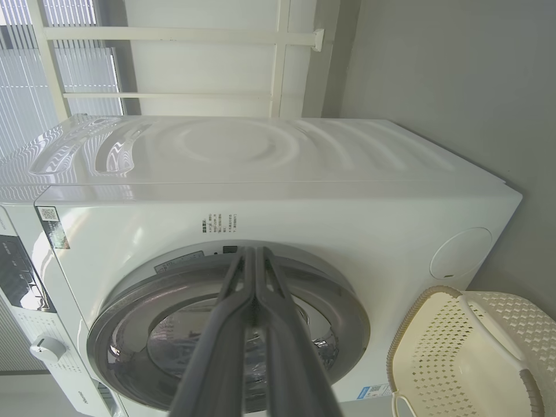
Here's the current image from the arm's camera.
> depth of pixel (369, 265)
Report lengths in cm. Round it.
48 cm.
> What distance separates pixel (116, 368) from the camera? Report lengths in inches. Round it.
17 in.
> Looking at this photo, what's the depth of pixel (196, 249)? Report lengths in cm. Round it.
39 cm.
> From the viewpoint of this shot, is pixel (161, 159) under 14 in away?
Nope.
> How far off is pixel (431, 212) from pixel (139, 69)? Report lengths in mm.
1214 mm.
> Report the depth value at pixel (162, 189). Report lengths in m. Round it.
0.37 m.
